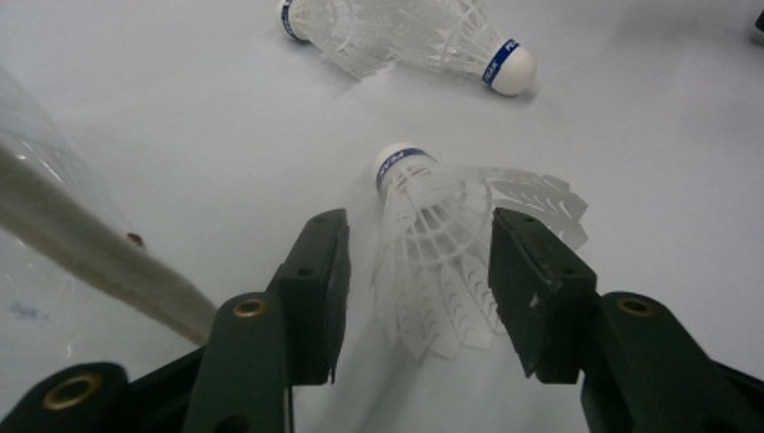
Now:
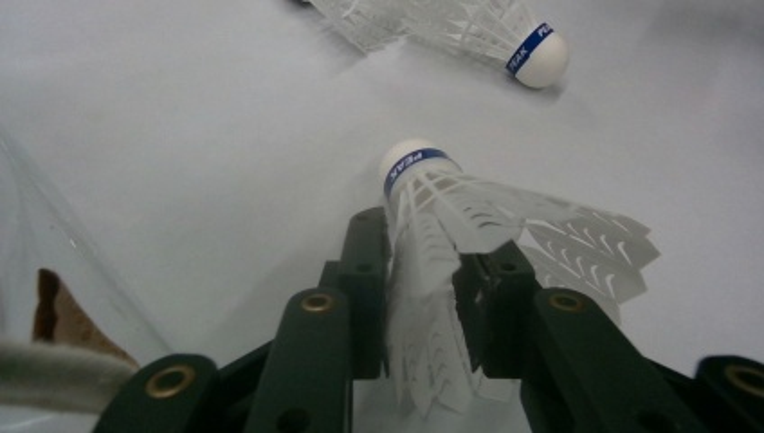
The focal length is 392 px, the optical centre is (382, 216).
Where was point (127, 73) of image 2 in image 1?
[158, 112]
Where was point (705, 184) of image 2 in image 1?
[670, 166]
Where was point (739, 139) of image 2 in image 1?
[701, 126]
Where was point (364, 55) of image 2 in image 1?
[358, 80]
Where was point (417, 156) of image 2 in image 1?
[399, 155]
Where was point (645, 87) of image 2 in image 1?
[614, 87]
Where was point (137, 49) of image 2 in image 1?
[165, 92]
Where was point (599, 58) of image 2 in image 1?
[570, 66]
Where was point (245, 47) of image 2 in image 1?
[256, 83]
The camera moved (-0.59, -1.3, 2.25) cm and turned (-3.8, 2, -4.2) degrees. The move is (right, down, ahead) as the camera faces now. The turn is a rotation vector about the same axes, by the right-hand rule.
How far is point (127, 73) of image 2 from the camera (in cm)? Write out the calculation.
Match in image 1: (158, 112)
Lens distortion: small
Corrected for the turn = (158, 112) rotated by (3.8, -2, 4.2) degrees = (144, 64)
Parallax in x = 144 - 127 = 17 px
Pixels from centre = 144 - 382 = -238 px
Depth = (focal length * move right - pixels from centre * move ahead) / parallax = (392 * (-0.59) - (-238) * 2.25) / 17 = (-231.28 - (-535.5)) / 17 = 304.22 / 17 = 17.9 cm
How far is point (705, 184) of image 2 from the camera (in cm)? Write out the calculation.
Match in image 1: (670, 166)
Lens distortion: small
Corrected for the turn = (670, 166) rotated by (3.8, -2, 4.2) degrees = (656, 161)
Parallax in x = 656 - 705 = -49 px
Pixels from centre = 656 - 382 = 274 px
Depth = (focal length * move right - pixels from centre * move ahead) / parallax = (392 * (-0.59) - 274 * 2.25) / (-49) = (-231.28 - 616.5) / (-49) = -847.78 / (-49) = 17.3 cm
